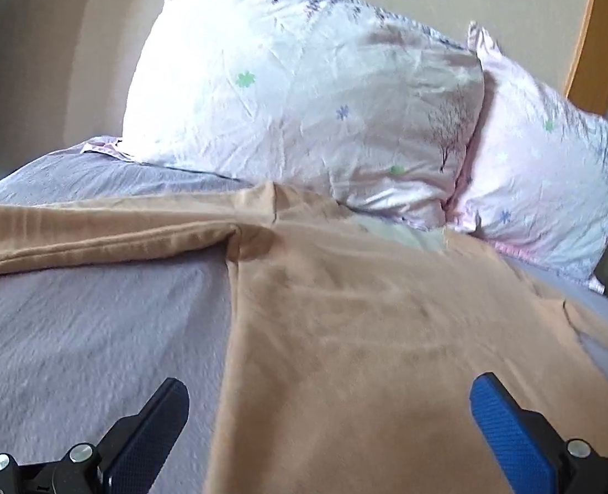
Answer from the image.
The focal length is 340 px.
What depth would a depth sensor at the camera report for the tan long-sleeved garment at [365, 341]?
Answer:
9.4 inches.
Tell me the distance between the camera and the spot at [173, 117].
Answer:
16.7 inches.
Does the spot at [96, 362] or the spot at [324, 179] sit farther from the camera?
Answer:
The spot at [324, 179].
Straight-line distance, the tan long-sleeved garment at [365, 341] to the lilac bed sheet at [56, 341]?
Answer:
8.3 inches.
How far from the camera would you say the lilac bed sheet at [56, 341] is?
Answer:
6.2 inches.
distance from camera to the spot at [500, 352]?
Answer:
10.6 inches.
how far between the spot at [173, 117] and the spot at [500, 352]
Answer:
19.0 inches.
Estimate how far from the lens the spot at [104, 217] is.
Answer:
10.6 inches.
